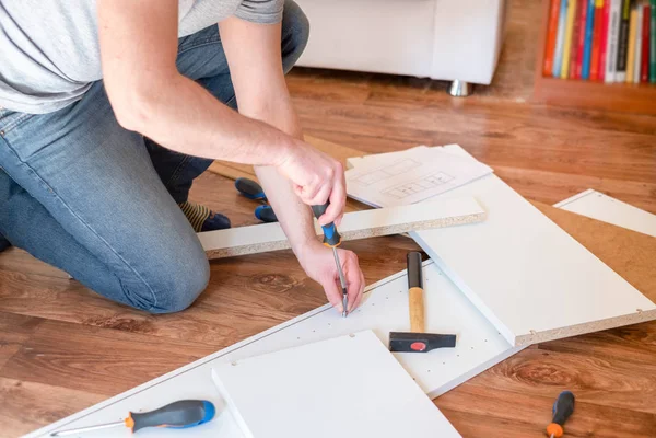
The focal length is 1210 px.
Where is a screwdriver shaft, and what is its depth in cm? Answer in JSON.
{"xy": [86, 429], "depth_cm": 166.6}
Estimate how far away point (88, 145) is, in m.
1.861
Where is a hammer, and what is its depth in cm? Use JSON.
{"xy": [417, 318], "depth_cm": 187.4}
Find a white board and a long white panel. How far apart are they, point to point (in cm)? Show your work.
White board: at (347, 226), depth ≈ 210.6 cm
Long white panel: at (530, 271), depth ≈ 197.2 cm
Gap in the image plane ≈ 30.7 cm
Depth gap = 210.6 - 197.2 = 13.4 cm
Distance = √(gap in the image plane² + depth gap²) = √(30.7² + 13.4²) = 33.5 cm
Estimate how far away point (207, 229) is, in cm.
215.7
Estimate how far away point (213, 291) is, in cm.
201.3
